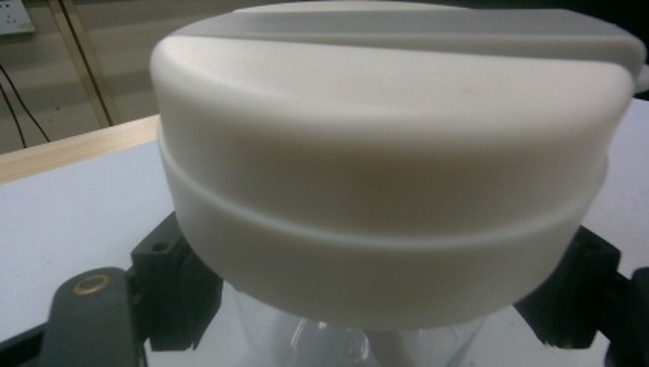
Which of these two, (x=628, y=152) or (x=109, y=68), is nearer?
(x=628, y=152)

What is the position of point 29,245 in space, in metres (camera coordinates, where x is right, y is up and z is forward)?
(-0.155, -0.032, 0.174)

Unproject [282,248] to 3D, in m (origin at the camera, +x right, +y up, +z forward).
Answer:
(-0.005, -0.008, 0.041)

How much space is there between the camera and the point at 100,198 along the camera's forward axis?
0.206 m

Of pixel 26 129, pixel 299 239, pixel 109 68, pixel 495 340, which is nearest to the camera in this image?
pixel 299 239

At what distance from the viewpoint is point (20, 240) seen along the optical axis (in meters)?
0.176

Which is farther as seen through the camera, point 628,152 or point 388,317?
point 628,152

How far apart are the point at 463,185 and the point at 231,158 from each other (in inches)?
1.02

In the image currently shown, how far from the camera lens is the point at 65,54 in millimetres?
1052

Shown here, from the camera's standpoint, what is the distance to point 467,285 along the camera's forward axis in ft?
0.137

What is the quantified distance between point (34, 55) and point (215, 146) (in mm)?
1351

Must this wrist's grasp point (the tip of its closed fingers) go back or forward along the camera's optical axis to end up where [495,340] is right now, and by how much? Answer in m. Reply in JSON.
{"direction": "forward", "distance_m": 0.019}

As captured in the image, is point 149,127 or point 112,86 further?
point 112,86

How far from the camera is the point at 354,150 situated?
1.32 inches

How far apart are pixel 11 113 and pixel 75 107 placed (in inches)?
6.65

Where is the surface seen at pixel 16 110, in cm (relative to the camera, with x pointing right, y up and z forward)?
(-94.0, 22.3, 100.5)

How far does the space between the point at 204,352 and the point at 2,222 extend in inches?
6.10

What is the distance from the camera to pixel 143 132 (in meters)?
0.325

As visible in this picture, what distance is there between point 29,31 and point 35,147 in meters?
0.991

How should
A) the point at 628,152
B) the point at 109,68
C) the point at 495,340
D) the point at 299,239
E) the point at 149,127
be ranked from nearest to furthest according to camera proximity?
the point at 299,239 → the point at 495,340 → the point at 628,152 → the point at 149,127 → the point at 109,68

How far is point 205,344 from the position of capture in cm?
13.1

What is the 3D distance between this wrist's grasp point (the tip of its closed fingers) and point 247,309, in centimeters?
7.1

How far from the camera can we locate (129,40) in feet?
3.815

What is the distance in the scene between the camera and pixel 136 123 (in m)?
0.340

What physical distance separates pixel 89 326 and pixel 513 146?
0.182 feet

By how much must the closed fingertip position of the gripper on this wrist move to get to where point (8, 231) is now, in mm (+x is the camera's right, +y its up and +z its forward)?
(-184, -19, 68)

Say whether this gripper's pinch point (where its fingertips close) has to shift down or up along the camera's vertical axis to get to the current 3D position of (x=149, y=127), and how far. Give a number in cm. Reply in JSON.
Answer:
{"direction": "up", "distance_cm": 6.4}
